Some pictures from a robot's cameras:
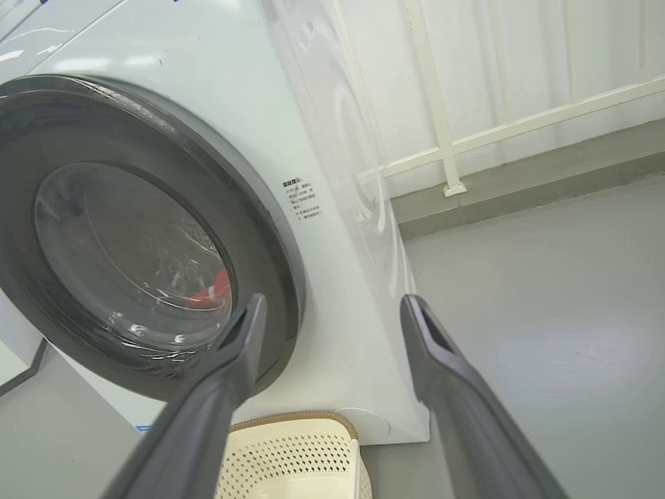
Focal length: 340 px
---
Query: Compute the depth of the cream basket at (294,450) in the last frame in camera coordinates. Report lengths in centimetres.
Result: The cream basket at (294,450) in the last frame is at a depth of 56.2 cm.
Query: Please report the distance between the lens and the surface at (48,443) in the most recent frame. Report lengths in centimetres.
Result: The surface at (48,443) in the most recent frame has a depth from the camera of 101.3 cm.
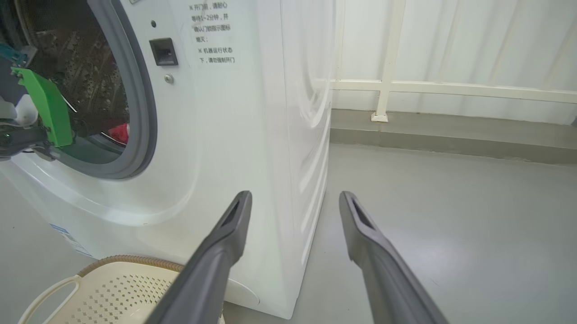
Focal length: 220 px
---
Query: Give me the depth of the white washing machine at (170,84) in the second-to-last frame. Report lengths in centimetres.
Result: Judging by eye, the white washing machine at (170,84) in the second-to-last frame is 31.9 cm from the camera.
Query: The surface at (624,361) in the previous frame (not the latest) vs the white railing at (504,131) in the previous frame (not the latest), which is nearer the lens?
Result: Of the surface at (624,361) in the previous frame (not the latest) and the white railing at (504,131) in the previous frame (not the latest), the one in front from the camera's view is the surface at (624,361) in the previous frame (not the latest).
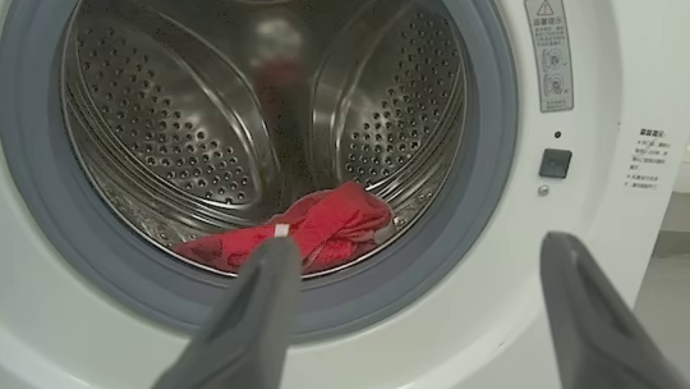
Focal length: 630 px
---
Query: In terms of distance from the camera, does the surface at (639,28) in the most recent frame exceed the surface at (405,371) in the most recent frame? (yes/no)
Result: No.
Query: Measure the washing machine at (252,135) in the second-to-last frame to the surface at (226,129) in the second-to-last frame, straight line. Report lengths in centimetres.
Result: Going straight from the washing machine at (252,135) in the second-to-last frame to the surface at (226,129) in the second-to-last frame covers 2.4 cm.
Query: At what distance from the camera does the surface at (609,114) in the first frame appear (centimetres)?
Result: Along the camera's viewing axis, the surface at (609,114) in the first frame is 106.9 cm out.
